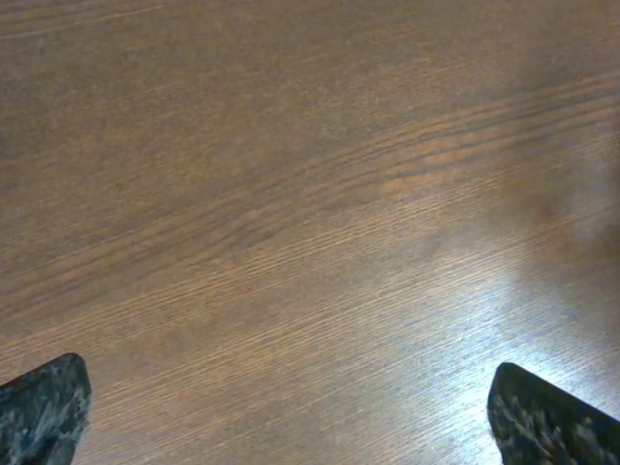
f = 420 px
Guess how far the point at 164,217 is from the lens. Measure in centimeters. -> 26.3
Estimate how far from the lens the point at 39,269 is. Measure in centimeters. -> 24.5
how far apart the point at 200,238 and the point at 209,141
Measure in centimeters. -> 6.4
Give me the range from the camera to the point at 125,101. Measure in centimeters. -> 26.5
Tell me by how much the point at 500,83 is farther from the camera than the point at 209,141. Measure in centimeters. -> 4.9
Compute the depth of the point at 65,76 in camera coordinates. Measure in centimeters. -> 25.9
